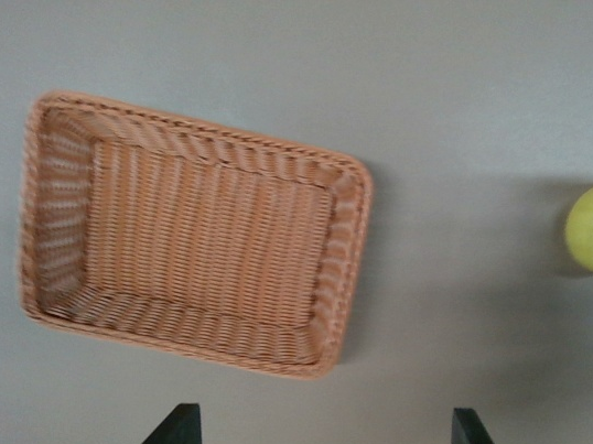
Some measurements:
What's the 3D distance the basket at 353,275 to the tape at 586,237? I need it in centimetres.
The distance from the basket at 353,275 to the tape at 586,237 is 26.8 cm.
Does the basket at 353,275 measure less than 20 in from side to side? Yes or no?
yes
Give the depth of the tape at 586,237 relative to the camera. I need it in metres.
In this image, the depth of the tape at 586,237 is roughly 0.477 m.
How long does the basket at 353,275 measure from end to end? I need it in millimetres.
End to end, the basket at 353,275 spans about 345 mm.
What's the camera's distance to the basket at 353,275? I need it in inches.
The basket at 353,275 lies at roughly 17.6 in from the camera.
